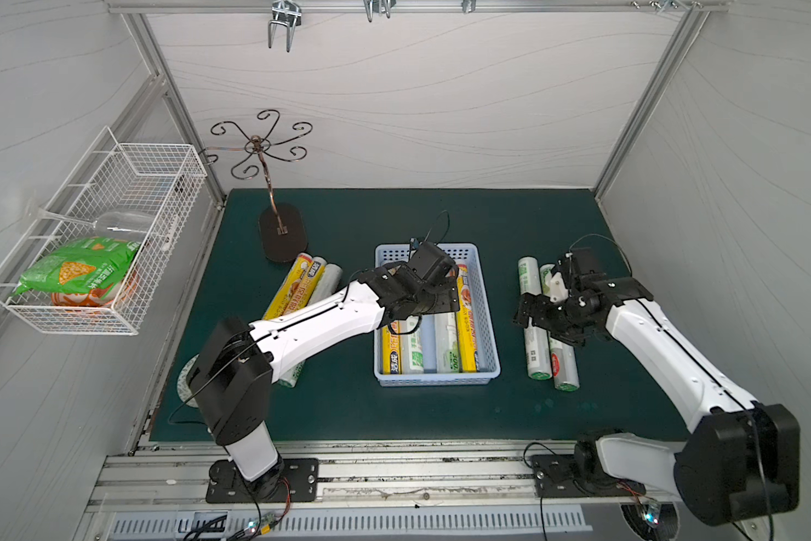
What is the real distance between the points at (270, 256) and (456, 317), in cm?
50.0
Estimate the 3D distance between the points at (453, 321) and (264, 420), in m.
0.534
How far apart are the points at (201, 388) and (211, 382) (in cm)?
1.3
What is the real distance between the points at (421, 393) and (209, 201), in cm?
84.9
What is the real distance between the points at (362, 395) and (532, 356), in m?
0.376
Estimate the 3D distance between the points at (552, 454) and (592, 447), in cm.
8.9
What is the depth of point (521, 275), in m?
1.015
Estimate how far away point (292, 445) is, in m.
0.813
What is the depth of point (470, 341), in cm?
89.1
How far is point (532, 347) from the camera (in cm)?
88.6
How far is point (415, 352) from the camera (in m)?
0.866
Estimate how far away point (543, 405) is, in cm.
84.0
